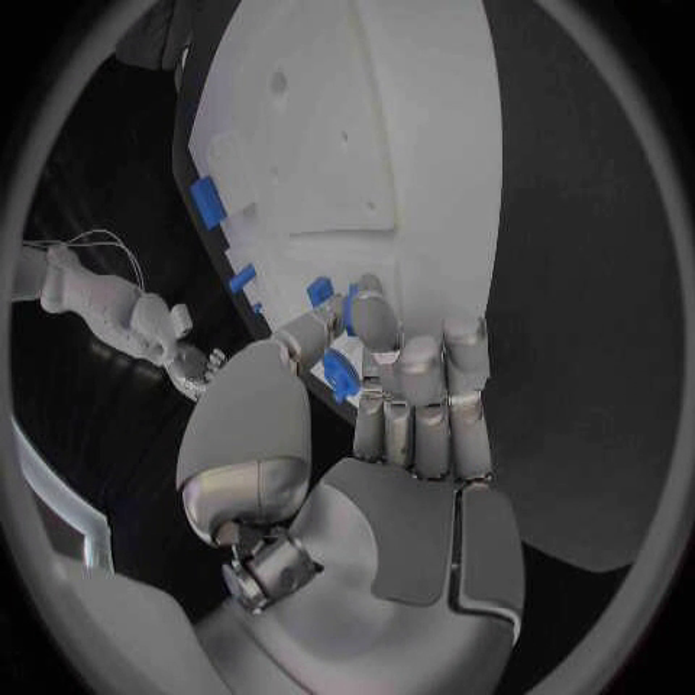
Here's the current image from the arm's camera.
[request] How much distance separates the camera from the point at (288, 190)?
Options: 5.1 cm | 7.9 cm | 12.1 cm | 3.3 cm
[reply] 12.1 cm
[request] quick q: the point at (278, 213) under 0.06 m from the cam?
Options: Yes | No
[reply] No
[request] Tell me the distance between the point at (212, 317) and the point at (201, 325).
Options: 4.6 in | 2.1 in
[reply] 2.1 in
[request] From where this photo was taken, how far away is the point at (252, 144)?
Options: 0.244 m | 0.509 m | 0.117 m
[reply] 0.117 m
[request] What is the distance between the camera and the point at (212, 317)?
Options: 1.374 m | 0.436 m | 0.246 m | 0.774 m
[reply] 0.774 m
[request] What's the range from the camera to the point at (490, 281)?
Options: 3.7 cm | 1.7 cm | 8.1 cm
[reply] 8.1 cm
